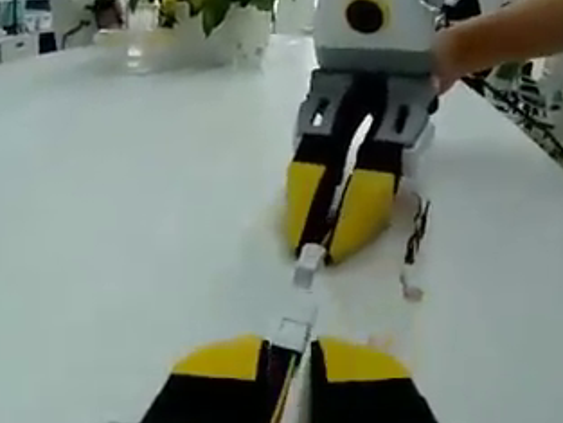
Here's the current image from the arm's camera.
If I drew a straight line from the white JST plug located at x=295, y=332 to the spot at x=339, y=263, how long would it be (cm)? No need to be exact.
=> 6 centimetres
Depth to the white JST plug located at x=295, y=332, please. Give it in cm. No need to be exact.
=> 13 centimetres
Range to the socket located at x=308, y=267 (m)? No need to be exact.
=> 0.17 metres
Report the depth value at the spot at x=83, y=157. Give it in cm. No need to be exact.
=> 28 centimetres
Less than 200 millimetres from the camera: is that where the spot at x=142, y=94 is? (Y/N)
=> N
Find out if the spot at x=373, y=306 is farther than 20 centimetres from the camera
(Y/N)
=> N
